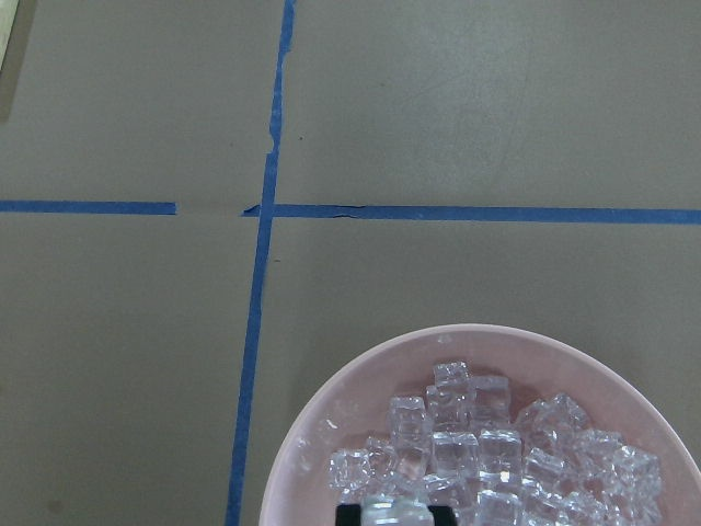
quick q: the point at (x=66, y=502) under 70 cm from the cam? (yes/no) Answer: yes
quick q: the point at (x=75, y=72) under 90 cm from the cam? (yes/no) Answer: yes
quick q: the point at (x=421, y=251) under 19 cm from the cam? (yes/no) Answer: no
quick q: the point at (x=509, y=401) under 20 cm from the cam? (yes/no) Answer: no
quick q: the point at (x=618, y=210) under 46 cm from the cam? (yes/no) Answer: yes
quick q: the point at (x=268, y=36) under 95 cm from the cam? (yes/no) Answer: yes
